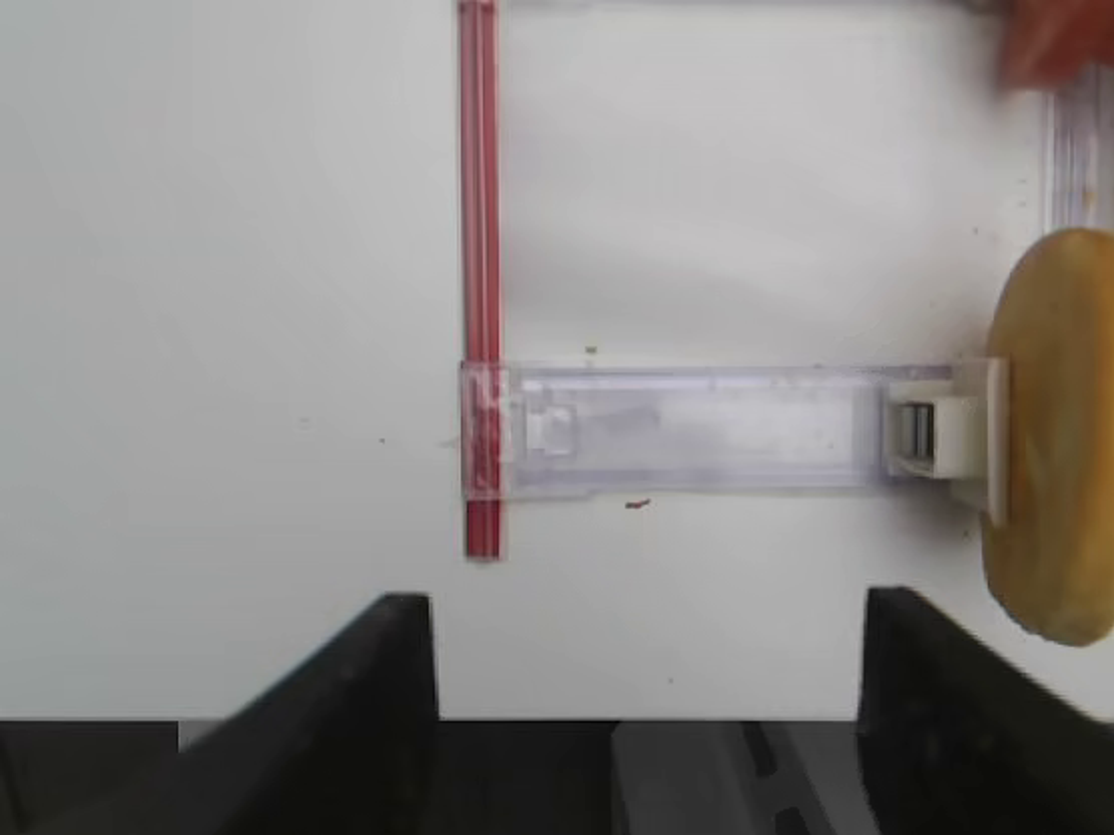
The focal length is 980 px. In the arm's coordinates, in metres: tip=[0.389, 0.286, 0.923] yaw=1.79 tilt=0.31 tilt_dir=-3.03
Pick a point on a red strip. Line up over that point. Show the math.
Red strip: at (477, 39)
Going straight down, the gripper lands at: (623, 494)
Error right in the image ≈ -0.040 m
Error up in the image ≈ 0.128 m
Image right, in the arm's axes = (cos(yaw), sin(yaw)) = (cos(1.79), sin(1.79)) = (-0.217, 0.976)
Image up, in the arm's axes = (-sin(yaw), cos(yaw)) = (-0.976, -0.217)
Move = error right × image right + error up × image up = -0.040 × (-0.217, 0.976) + 0.128 × (-0.976, -0.217) = (-0.116, -0.067) m
Goal = tip + move = (0.389, 0.286) + (-0.116, -0.067) = (0.273, 0.219) m
Length of the move = √((-0.116)² + (-0.067)²) = 0.134 m
Lined up before moving (within 0.02 m)? 0.134 ≥ 0.02, so no
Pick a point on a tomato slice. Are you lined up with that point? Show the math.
Tomato slice: at (1052, 39)
Going straight down, the gripper lands at: (623, 494)
Error right in the image ≈ 0.101 m
Error up in the image ≈ 0.113 m
Image right, in the arm's axes = (cos(yaw), sin(yaw)) = (cos(1.79), sin(1.79)) = (-0.217, 0.976)
Image up, in the arm's axes = (-sin(yaw), cos(yaw)) = (-0.976, -0.217)
Move = error right × image right + error up × image up = 0.101 × (-0.217, 0.976) + 0.113 × (-0.976, -0.217) = (-0.132, 0.074) m
Goal = tip + move = (0.389, 0.286) + (-0.132, 0.074) = (0.257, 0.360) m
Length of the move = √((-0.132)² + 0.074²) = 0.151 m
Lined up (within 0.02 m)? 0.151 ≥ 0.02, so no
